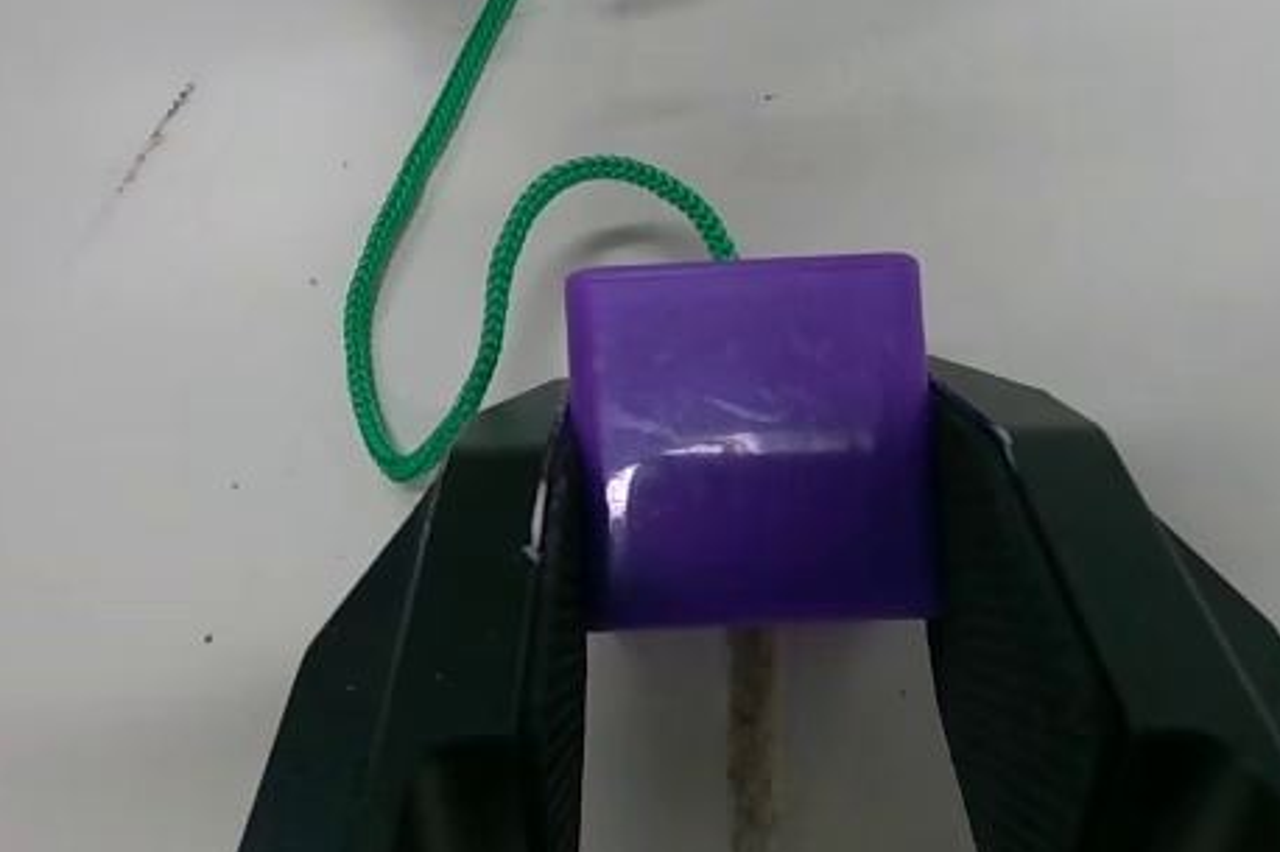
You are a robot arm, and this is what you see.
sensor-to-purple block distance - 85 mm
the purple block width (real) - 26 mm
